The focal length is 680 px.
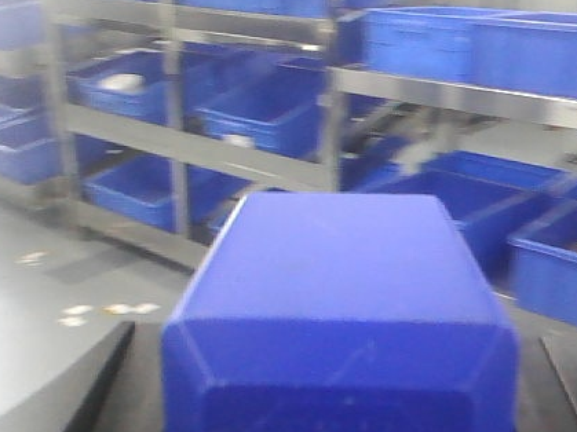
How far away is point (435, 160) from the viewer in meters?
2.284

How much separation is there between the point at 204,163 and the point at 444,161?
2.645ft

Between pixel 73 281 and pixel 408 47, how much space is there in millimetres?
1383

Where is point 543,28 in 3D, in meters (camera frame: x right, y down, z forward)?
(0.554, -0.409, 1.475)

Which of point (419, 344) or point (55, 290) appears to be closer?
point (419, 344)

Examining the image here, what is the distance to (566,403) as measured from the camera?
3.62 inches

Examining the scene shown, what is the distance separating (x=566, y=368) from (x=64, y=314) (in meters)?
2.179

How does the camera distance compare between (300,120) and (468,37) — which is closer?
(468,37)

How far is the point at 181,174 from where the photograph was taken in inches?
94.26

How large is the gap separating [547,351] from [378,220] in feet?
0.113

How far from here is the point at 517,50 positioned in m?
1.550

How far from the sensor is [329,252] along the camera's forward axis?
0.106 meters

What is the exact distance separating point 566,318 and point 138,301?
130.6 cm

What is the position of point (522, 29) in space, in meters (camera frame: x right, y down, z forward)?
(0.526, -0.419, 1.524)

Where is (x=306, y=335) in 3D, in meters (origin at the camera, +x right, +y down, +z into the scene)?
(0.002, 0.014, 0.082)

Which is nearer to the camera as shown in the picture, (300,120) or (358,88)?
(358,88)

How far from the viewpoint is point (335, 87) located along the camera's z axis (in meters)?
1.826

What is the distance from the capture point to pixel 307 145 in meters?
2.139

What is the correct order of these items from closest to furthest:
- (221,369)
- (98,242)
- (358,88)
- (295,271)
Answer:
(221,369) → (295,271) → (358,88) → (98,242)

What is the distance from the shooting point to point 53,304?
7.202ft

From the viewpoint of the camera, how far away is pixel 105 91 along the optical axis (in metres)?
2.532

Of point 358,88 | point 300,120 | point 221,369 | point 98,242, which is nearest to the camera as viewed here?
point 221,369

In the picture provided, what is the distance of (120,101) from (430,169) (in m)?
1.131
